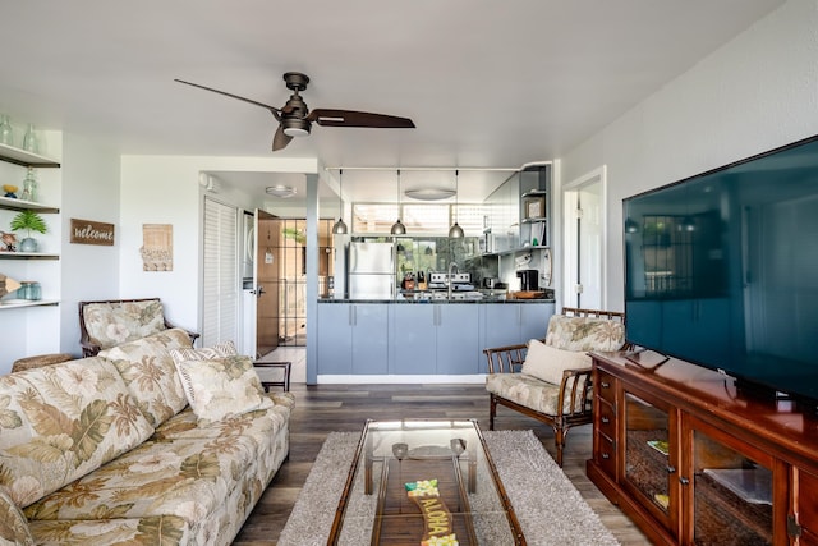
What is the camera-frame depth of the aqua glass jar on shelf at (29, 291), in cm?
337.5
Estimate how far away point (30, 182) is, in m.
3.416
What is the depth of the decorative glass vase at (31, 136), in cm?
331.9
